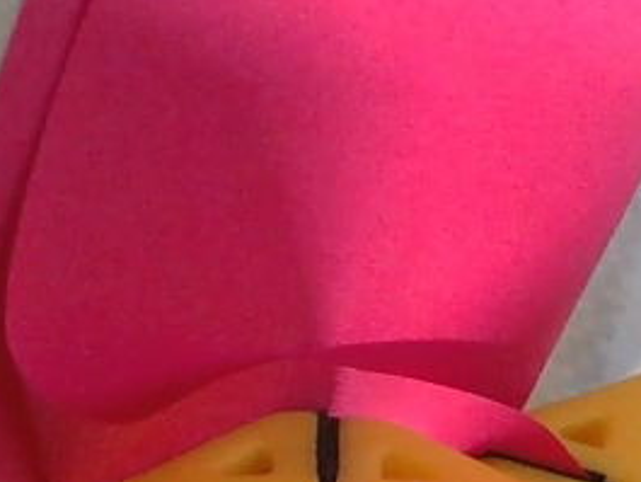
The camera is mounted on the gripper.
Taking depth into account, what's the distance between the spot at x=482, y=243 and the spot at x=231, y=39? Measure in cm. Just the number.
5.1
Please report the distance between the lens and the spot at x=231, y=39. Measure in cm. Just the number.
6.8
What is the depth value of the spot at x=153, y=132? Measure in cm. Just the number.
6.7
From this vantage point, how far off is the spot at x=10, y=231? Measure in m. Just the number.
0.061
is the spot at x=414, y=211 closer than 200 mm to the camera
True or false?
true
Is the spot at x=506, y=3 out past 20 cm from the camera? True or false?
false
